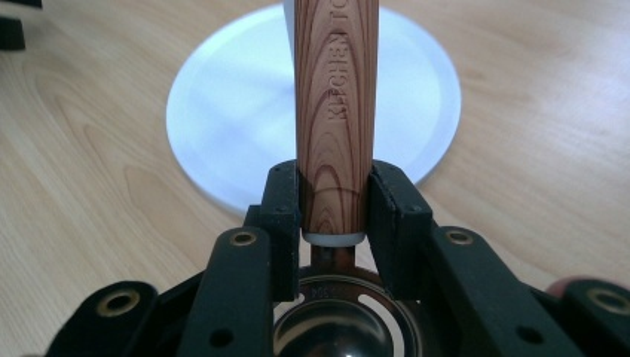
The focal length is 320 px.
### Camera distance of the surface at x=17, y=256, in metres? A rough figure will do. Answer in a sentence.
The estimated depth of the surface at x=17, y=256 from the camera is 0.19 metres.

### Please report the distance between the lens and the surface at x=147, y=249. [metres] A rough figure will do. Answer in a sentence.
In camera coordinates, the surface at x=147, y=249 has a depth of 0.19 metres.

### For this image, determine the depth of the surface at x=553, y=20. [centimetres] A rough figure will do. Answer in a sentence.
From the lens, the surface at x=553, y=20 is about 27 centimetres away.

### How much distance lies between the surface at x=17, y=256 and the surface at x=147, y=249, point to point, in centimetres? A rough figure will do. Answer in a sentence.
distance from the surface at x=17, y=256 to the surface at x=147, y=249 is roughly 8 centimetres

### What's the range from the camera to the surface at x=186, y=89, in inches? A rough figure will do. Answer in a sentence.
From the viewpoint of this photo, the surface at x=186, y=89 is 9 inches away.

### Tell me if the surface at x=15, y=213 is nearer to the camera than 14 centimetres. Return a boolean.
False

